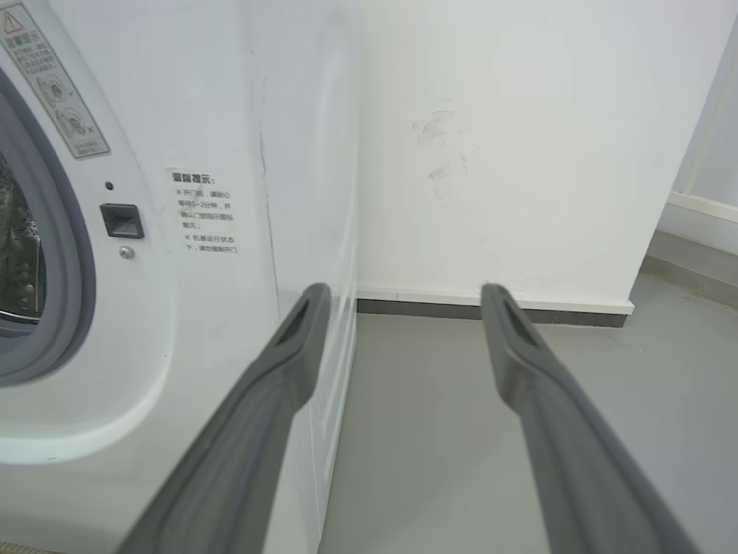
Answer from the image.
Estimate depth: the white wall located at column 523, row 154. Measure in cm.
Approximately 77.6cm.
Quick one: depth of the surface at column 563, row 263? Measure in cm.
It's 87.6cm away.
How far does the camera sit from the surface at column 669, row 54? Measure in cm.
I'd estimate 65.6cm.
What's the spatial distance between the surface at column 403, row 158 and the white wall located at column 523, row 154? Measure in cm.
The distance is about 25.5cm.
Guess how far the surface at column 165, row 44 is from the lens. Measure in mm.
It's 182mm away.
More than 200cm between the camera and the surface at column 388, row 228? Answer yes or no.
No
